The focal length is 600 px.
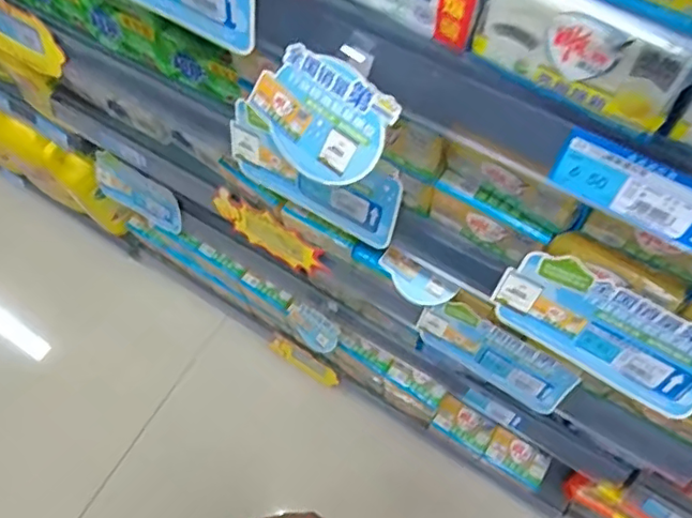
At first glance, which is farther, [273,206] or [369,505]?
[369,505]

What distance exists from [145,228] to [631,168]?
1.141 m

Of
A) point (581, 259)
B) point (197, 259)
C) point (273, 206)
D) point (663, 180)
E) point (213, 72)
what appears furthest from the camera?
point (197, 259)

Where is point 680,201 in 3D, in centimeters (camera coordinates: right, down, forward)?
(19.0, -3.3, 33.9)

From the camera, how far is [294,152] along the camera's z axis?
0.425 meters

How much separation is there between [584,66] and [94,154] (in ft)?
3.254

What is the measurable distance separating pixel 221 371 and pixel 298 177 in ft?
3.068

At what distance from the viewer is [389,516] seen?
1.461m

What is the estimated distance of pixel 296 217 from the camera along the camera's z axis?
774 mm

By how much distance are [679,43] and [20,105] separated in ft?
3.799

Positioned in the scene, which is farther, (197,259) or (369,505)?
(369,505)

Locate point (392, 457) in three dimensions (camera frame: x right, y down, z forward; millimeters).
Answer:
(115, 491, 1478)

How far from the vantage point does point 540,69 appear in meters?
0.334

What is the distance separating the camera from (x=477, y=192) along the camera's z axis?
1.672 ft

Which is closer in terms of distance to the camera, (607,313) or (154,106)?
(607,313)

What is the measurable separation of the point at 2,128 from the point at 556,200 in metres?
1.229

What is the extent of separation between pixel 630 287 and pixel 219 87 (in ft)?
1.394

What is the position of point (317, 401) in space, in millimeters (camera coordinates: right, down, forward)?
(-71, 358, 1497)

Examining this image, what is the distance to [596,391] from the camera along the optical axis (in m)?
0.708

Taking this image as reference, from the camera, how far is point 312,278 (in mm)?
972

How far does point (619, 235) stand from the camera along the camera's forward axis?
0.460 m

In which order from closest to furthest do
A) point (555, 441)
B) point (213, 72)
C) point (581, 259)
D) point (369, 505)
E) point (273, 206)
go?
point (581, 259), point (213, 72), point (273, 206), point (555, 441), point (369, 505)

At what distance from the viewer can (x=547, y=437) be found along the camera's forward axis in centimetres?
94.2
